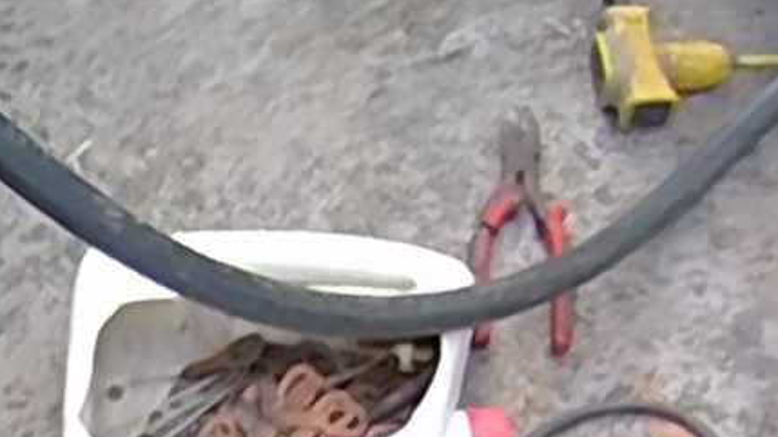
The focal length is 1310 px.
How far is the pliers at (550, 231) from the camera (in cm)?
82.0
